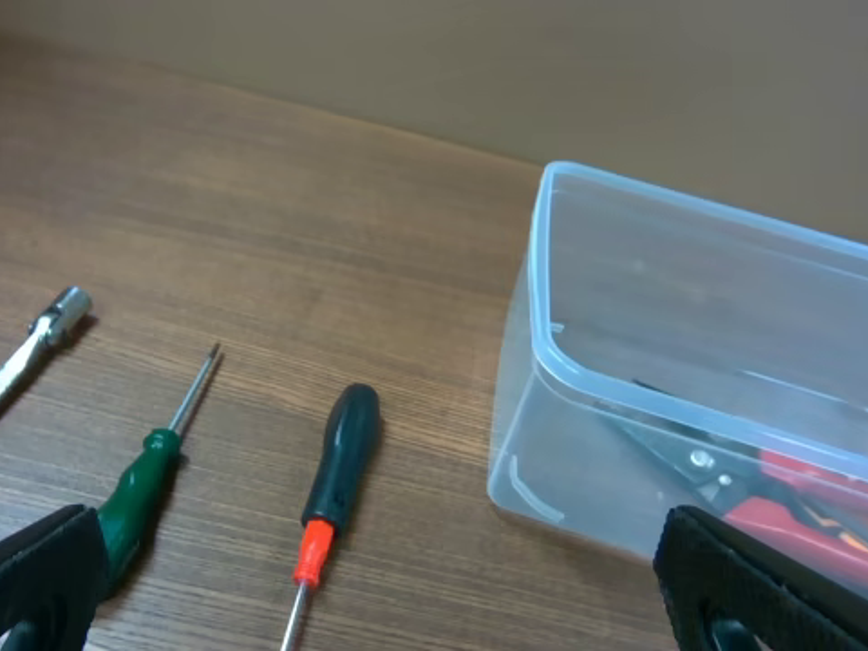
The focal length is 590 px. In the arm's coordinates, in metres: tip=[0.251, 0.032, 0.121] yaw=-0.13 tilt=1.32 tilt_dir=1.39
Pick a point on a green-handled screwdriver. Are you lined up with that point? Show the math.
Green-handled screwdriver: at (152, 489)
Going straight down, the gripper lands: below the picture
Offset right in the picture ≈ -0.069 m
Offset up in the picture ≈ 0.083 m
Picture right, in the arm's axes = (cos(yaw), sin(yaw)) = (cos(-0.13), sin(-0.13)) = (0.992, -0.130)
Picture up, in the arm's axes = (-sin(yaw), cos(yaw)) = (0.130, 0.992)
Move = offset right * picture right + offset up * picture up = -0.069 * (0.992, -0.130) + 0.083 * (0.130, 0.992) = (-0.058, 0.091) m
New position = tip + move = (0.251, 0.032) + (-0.058, 0.091) = (0.193, 0.123) m
Length of the move = sqrt((-0.058)^2 + 0.091^2) = 0.108 m
Lined up (within 0.02 m)? 0.108 >= 0.02, so no
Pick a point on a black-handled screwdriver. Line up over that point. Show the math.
Black-handled screwdriver: at (333, 489)
Going straight down, the gripper lands: below the picture
Offset right in the picture ≈ 0.002 m
Offset up in the picture ≈ 0.088 m
Picture right, in the arm's axes = (cos(yaw), sin(yaw)) = (cos(-0.13), sin(-0.13)) = (0.992, -0.130)
Picture up, in the arm's axes = (-sin(yaw), cos(yaw)) = (0.130, 0.992)
Move = offset right * picture right + offset up * picture up = 0.002 * (0.992, -0.130) + 0.088 * (0.130, 0.992) = (0.013, 0.087) m
New position = tip + move = (0.251, 0.032) + (0.013, 0.087) = (0.264, 0.119) m
Length of the move = sqrt(0.013^2 + 0.087^2) = 0.088 m
Already lined up (within 0.02 m)? 0.088 >= 0.02, so no
